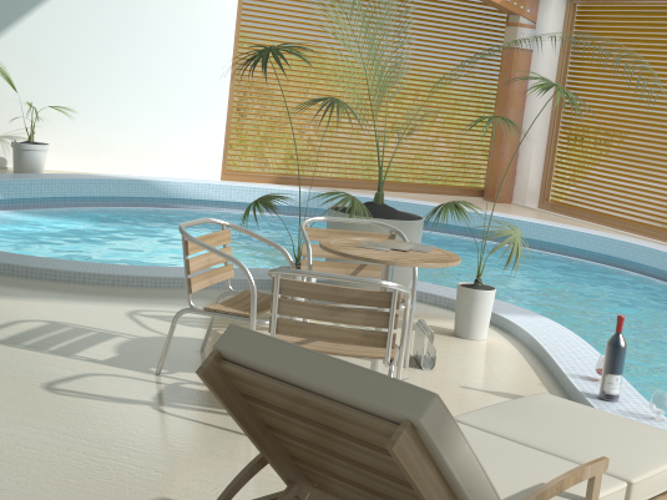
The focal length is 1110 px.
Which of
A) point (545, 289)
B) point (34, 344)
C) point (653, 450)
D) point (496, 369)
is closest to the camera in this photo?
point (653, 450)

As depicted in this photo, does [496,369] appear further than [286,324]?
Yes

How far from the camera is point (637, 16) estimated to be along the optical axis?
46.3 feet

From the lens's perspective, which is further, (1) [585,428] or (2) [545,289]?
(2) [545,289]

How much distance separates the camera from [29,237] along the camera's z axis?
10212mm

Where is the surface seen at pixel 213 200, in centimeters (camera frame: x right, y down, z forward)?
(-143, -60, 1332)

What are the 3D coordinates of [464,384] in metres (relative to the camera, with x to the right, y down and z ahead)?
(0.69, 0.71, 5.84)

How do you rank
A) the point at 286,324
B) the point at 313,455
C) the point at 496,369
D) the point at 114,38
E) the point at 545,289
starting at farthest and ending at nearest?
the point at 114,38 → the point at 545,289 → the point at 496,369 → the point at 286,324 → the point at 313,455

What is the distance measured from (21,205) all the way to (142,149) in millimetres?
2170

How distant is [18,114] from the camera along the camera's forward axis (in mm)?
12920

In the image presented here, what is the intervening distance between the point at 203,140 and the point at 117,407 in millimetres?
9313

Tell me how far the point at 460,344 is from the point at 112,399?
98.2 inches

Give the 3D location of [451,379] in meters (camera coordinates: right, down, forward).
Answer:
(0.64, 0.70, 5.91)

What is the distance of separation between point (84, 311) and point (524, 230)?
7622mm

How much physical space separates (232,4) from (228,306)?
8.97 m

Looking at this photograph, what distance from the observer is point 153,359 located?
5.68 m

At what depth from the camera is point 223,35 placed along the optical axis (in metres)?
13.8

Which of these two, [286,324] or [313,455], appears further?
[286,324]

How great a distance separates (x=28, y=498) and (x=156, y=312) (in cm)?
294

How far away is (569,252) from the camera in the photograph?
12.9 metres

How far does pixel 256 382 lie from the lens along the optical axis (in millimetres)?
2786

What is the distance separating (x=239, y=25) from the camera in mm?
14035

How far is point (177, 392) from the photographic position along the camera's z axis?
5.18 meters
